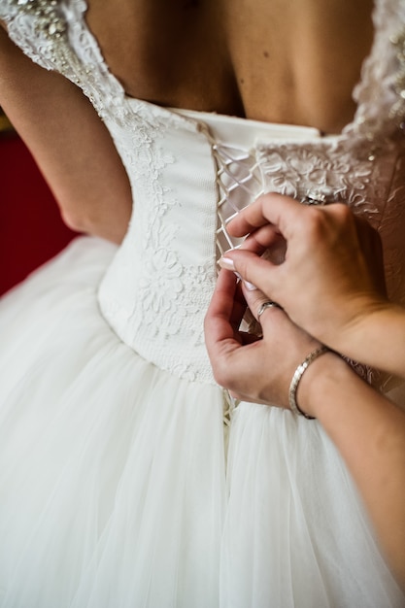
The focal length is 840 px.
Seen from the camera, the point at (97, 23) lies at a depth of 0.65 m.
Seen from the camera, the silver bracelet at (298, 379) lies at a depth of 0.67 m.
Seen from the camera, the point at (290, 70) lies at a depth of 0.64 m.
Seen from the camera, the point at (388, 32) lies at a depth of 0.59 m.
